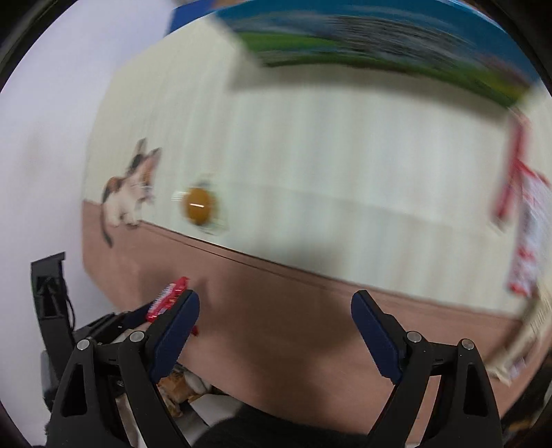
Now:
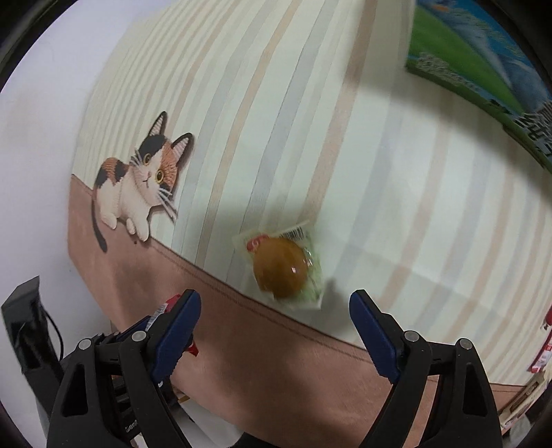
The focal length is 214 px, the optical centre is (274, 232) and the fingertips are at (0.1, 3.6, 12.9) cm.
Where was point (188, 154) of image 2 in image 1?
[158, 160]
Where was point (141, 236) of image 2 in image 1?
[134, 222]
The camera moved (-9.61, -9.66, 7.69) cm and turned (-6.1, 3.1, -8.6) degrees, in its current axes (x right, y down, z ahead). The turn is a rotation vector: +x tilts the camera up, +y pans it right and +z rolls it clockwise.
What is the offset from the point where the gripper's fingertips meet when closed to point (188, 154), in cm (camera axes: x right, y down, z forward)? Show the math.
Same point in image 1: (158, 160)
Lens distortion: too large to triangulate
Estimated depth ≈ 19.3 cm
Right of the camera ≈ -8.7 cm
Down from the camera ≈ -7.9 cm
Offset = (right, down, depth) - fingertips = (-8.7, -7.9, 19.3) - (0.1, 3.6, 12.9) = (-8.8, -11.5, 6.4) cm
If I closed now, would that point be between the fingertips? no
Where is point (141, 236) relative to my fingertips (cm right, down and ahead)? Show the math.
Same point in image 1: (134, 222)
Lens distortion: too large to triangulate
Estimated depth ≈ 23.6 cm
Right of the camera ≈ -17.1 cm
Down from the camera ≈ 0.6 cm
Offset = (right, down, depth) - fingertips = (-17.1, 0.6, 23.6) - (0.1, 3.6, 12.9) = (-17.2, -3.0, 10.7) cm
If I closed now, would that point be between the fingertips? no
